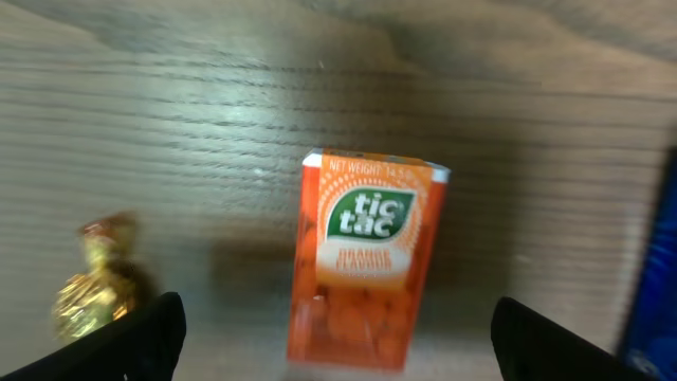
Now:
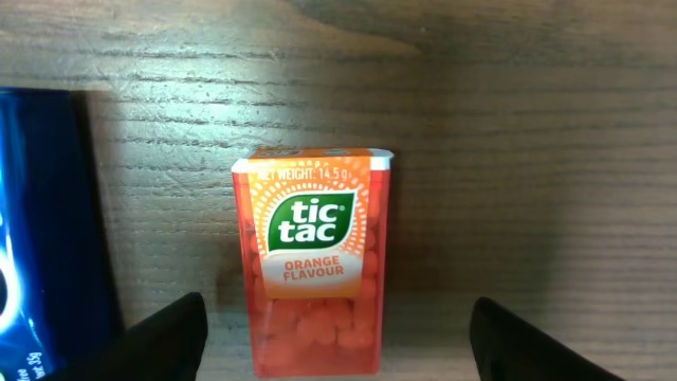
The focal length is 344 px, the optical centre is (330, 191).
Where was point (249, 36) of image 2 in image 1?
out of view
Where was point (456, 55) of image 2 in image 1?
out of view
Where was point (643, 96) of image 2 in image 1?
out of view
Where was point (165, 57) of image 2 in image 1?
out of view
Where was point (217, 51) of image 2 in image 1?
out of view
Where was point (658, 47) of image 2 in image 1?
out of view
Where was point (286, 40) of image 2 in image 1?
out of view
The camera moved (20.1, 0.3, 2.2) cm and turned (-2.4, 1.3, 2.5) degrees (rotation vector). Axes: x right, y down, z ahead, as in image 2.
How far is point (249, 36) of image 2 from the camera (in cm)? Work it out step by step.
Same point in image 1: out of view, so can't triangulate
Depth ≈ 8.7 cm
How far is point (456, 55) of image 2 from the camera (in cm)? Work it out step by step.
Same point in image 1: out of view, so can't triangulate
Depth ≈ 9.1 cm
